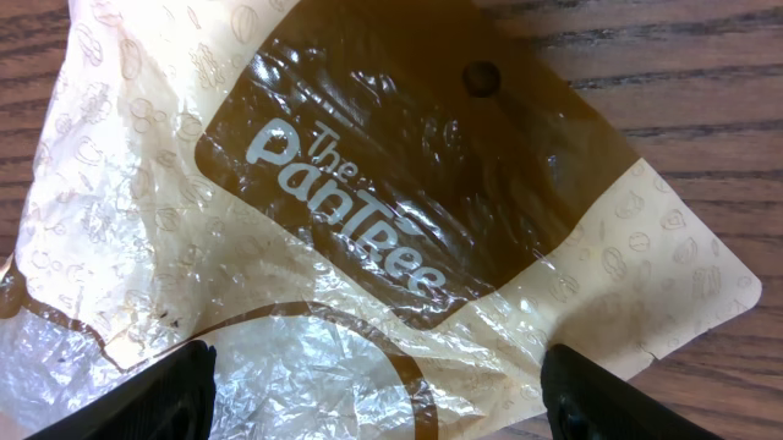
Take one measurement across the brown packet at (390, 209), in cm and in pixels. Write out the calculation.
Actual span ~ 14.7 cm
Edges: (136, 149), (757, 297)
Span in the image = sqrt((757 - 136)**2 + (297 - 149)**2) = 638 px
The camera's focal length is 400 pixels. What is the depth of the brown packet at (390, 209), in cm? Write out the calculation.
Distance = focal length * actual span / span in the image = 400 * 14.7 / 638 = 9.2 cm
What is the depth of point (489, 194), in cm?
8.8
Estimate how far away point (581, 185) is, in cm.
8.6
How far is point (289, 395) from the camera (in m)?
0.106
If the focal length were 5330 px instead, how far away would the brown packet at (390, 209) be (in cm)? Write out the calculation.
Distance = focal length * actual span / span in the image = 5330 * 14.7 / 638 = 122.8 cm
